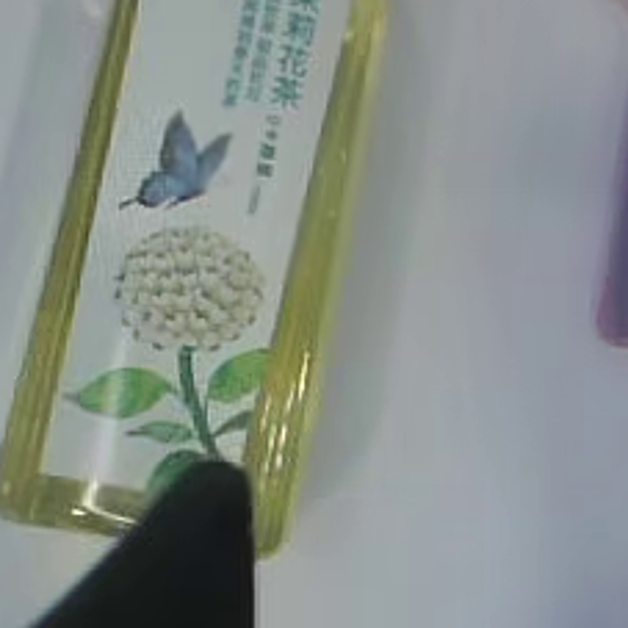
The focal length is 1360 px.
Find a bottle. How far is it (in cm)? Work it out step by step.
Position in the image: (186, 316)
Opposite edges: (98, 74), (364, 139)
Size in pixels = sqrt((364 - 98)^2 + (139 - 74)^2) = 274 px
Physical size: about 5.7 cm
Distance from the camera = focal length * physical size / size in pixels = 1360 * 5.7 / 274 = 28.3 cm
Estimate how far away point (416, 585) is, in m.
0.325
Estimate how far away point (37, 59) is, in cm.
33.5
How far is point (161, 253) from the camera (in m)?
0.269
